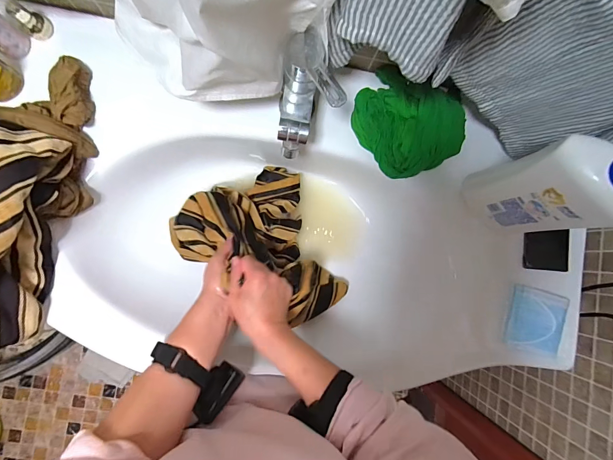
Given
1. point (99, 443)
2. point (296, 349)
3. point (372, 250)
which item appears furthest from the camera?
point (372, 250)

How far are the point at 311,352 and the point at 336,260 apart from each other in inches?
9.62

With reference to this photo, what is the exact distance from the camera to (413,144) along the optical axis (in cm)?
49.7

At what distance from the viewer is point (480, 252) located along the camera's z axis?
21.82 inches

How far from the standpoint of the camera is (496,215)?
0.495 meters

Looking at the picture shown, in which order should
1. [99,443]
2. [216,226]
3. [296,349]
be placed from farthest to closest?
1. [216,226]
2. [296,349]
3. [99,443]

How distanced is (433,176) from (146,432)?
520 millimetres

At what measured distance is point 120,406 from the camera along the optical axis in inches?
13.88

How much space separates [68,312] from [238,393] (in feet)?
0.884

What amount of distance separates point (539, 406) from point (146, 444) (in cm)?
81.5

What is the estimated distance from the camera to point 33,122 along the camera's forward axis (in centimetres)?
46.7

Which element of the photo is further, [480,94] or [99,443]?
[480,94]

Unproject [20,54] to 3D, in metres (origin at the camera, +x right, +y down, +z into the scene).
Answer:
(-0.423, -0.259, 0.505)

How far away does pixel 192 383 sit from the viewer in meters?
0.398

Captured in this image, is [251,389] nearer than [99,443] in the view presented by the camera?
No

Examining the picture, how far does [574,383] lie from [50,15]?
1.124 metres

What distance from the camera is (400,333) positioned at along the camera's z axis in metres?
0.566

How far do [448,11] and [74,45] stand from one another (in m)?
0.541

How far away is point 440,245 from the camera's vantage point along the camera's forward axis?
568 mm

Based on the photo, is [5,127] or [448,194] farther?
[448,194]

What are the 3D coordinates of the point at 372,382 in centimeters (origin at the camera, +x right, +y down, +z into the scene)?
(10.5, 24.2, 54.0)

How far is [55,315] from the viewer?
0.473m

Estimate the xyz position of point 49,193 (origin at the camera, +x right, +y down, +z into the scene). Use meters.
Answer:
(-0.324, -0.046, 0.431)
